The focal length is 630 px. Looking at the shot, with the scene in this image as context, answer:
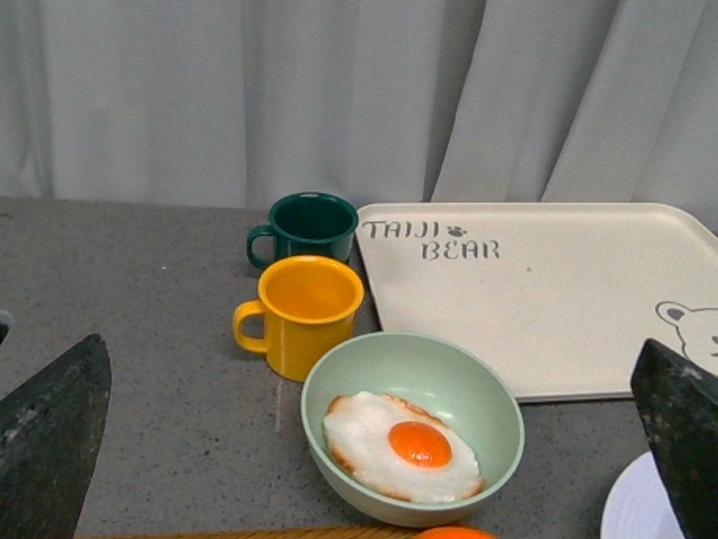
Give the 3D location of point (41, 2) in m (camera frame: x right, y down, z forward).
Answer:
(-0.285, -0.240, 0.531)

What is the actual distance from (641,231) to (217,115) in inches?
18.24

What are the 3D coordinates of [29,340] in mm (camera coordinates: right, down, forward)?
(-263, 57, 482)

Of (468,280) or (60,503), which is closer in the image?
(60,503)

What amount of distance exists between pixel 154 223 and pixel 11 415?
0.590 metres

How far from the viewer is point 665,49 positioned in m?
0.592

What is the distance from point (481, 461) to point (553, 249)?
1.007ft

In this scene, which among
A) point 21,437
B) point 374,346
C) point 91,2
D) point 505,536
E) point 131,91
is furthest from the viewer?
point 131,91

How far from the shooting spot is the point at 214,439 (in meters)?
0.421

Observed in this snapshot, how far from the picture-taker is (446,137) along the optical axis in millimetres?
648

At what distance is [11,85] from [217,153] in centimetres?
21.2

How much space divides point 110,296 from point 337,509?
0.278m

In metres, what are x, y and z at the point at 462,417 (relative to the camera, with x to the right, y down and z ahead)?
(0.069, 0.099, 0.432)

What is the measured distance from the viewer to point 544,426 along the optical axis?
0.469 m

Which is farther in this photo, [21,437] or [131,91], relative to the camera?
[131,91]

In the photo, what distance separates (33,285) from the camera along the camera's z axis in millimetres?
536

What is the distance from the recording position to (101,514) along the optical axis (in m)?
0.368

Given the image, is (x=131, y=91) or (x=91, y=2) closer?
(x=91, y=2)

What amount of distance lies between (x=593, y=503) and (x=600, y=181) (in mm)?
378

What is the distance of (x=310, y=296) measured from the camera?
1.596ft

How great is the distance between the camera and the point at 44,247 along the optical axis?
584 mm

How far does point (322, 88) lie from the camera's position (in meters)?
0.598

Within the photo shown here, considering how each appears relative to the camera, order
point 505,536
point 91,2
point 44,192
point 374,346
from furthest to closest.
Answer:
point 44,192 → point 91,2 → point 374,346 → point 505,536
